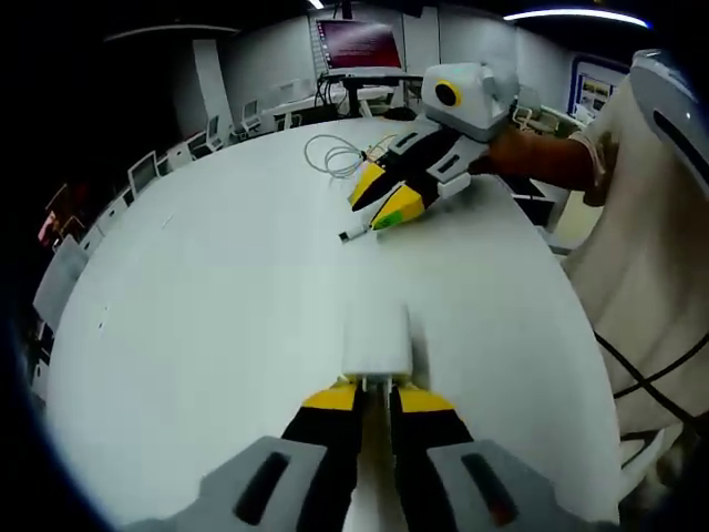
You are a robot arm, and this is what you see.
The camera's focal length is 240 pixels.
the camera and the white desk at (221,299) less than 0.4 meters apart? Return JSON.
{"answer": true}
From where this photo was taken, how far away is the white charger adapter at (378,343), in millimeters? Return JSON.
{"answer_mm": 106}
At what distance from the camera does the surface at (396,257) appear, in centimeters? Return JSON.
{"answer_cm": 19.6}
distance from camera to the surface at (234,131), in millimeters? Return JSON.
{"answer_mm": 2953}
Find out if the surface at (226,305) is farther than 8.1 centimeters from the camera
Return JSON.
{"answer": true}
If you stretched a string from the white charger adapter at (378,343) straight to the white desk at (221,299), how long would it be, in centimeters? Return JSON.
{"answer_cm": 16.0}
